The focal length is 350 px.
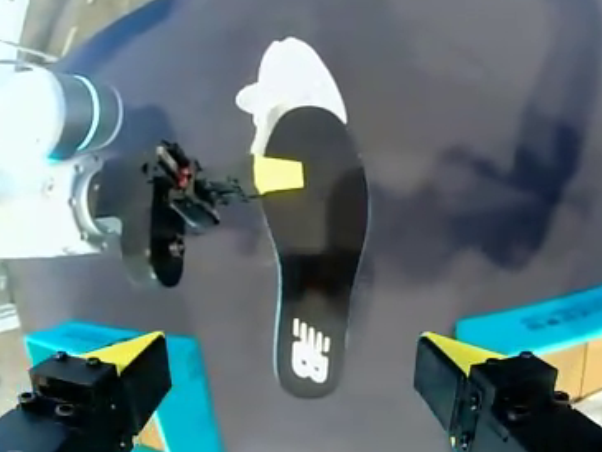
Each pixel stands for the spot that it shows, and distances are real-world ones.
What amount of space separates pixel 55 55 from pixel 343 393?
2.488 metres

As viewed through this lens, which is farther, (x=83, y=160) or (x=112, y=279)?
(x=112, y=279)

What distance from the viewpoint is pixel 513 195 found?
0.405 m

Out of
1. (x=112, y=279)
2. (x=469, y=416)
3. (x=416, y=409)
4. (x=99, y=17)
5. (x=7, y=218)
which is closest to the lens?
(x=469, y=416)

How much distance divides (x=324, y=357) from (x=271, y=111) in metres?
0.266

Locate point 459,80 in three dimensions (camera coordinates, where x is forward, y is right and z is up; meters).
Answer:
(0.415, 0.220, 0.198)

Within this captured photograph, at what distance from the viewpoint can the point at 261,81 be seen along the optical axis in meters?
0.435

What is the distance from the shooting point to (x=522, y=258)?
405mm

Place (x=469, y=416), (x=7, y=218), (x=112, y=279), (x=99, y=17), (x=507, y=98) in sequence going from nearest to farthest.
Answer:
(x=469, y=416), (x=7, y=218), (x=507, y=98), (x=112, y=279), (x=99, y=17)

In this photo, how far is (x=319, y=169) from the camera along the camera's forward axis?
0.282 metres

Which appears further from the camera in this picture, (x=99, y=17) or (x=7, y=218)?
(x=99, y=17)

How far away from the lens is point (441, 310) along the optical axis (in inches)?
17.33

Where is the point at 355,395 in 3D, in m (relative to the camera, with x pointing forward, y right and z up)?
(0.480, 0.082, -0.256)

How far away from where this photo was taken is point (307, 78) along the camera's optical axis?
16.00 inches

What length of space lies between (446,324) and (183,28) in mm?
642

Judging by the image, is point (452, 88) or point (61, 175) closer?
point (61, 175)

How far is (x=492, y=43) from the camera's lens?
0.395m

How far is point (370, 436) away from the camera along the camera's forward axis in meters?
0.476

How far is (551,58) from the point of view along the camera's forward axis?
37.0 cm

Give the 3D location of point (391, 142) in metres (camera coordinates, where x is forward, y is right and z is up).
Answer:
(0.447, 0.122, 0.110)

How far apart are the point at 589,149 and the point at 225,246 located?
0.570 metres

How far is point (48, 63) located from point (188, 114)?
212.4 centimetres

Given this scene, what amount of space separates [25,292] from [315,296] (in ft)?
2.891
